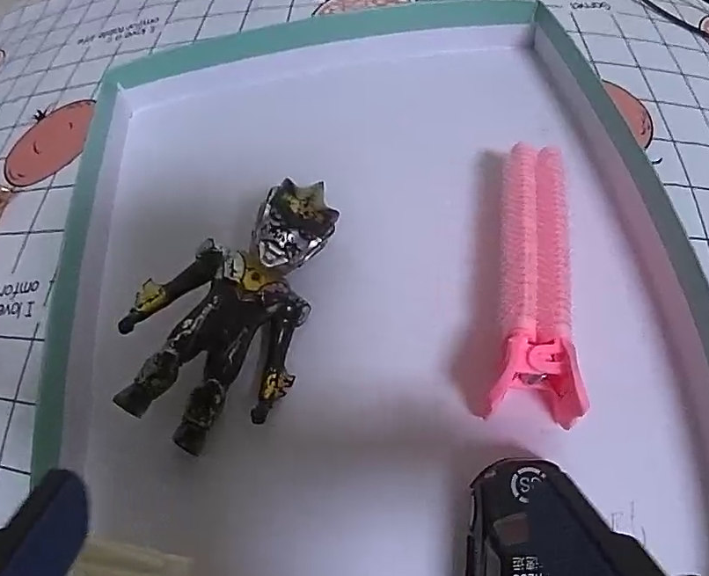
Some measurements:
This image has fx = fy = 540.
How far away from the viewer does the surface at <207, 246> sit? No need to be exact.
Around 0.18 m.
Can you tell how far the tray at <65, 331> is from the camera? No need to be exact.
Around 0.18 m.
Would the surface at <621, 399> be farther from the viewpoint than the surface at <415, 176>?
no
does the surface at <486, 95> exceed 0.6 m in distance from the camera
no
